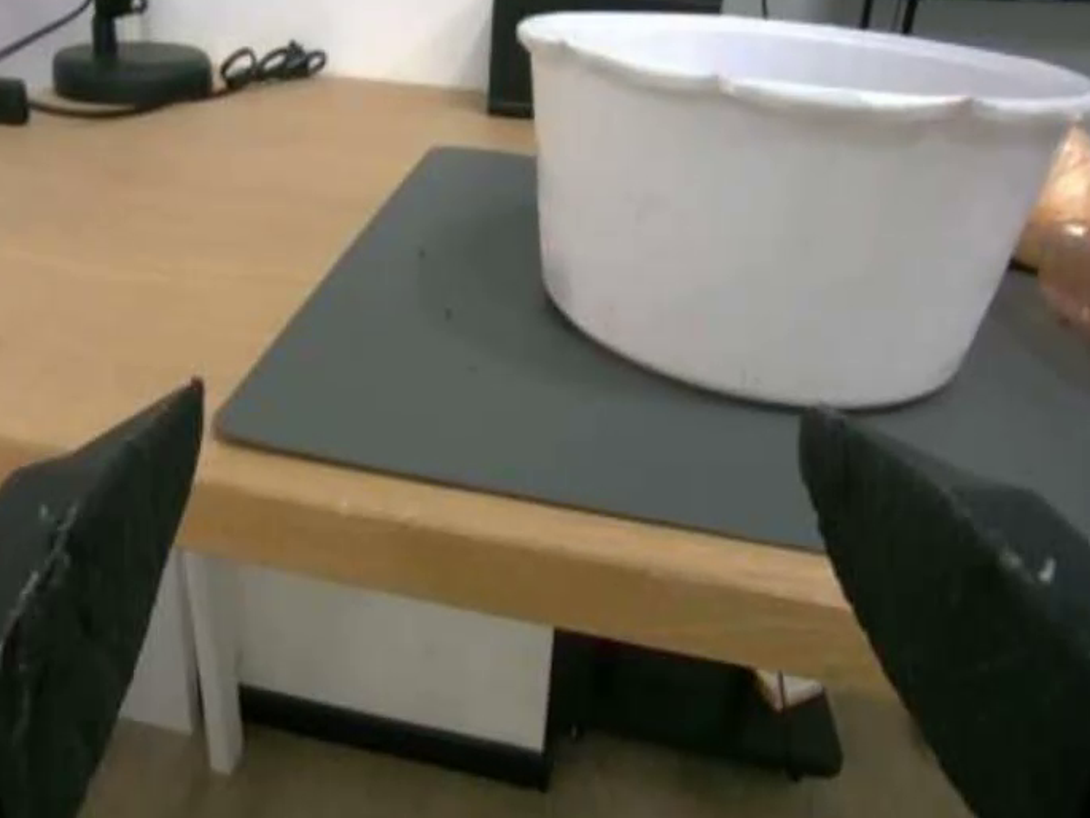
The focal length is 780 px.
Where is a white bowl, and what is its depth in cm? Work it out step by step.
Position in the image: (786, 207)
Edge pixels: (540, 188), (1018, 236)
Apparent span = √((1018 − 540)² + (236 − 188)²) = 480 px
Real span ≈ 18.0 cm
Depth = focal length × real span ÷ apparent span = 780 × 18.0 ÷ 480 = 29.2 cm
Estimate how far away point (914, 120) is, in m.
0.24
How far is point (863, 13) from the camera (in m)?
2.47
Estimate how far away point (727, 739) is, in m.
1.21
